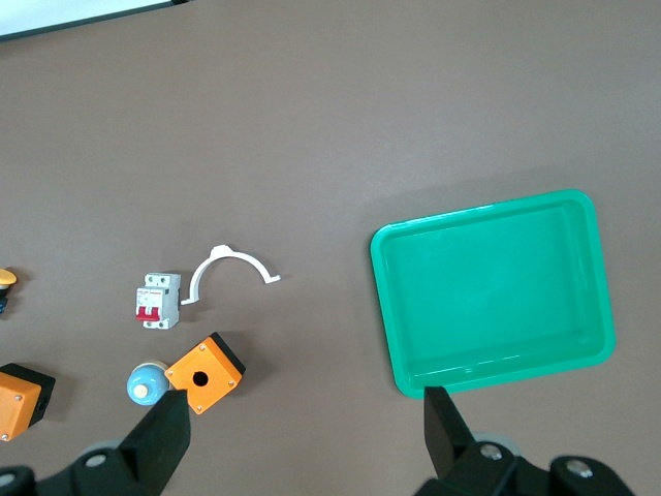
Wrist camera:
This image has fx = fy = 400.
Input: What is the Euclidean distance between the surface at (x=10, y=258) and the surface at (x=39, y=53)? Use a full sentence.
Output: Measured point to point, the surface at (x=10, y=258) and the surface at (x=39, y=53) are 12.4 inches apart.
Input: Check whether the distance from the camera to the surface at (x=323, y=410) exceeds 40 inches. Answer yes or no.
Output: No.
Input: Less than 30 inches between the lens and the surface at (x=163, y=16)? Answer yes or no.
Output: Yes.
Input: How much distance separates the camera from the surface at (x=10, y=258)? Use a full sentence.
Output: The scene depth at the surface at (x=10, y=258) is 24.0 inches.
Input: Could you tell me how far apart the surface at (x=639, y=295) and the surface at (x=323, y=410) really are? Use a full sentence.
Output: The surface at (x=639, y=295) and the surface at (x=323, y=410) sit about 20.5 inches from each other.
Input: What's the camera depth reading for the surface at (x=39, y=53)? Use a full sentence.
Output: Looking through the camera, the surface at (x=39, y=53) is about 23.4 inches away.
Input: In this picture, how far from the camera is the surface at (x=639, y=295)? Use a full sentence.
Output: The surface at (x=639, y=295) has a depth from the camera of 24.0 inches.
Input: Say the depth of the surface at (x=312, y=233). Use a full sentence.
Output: From the viewpoint of this photo, the surface at (x=312, y=233) is 23.9 inches away.
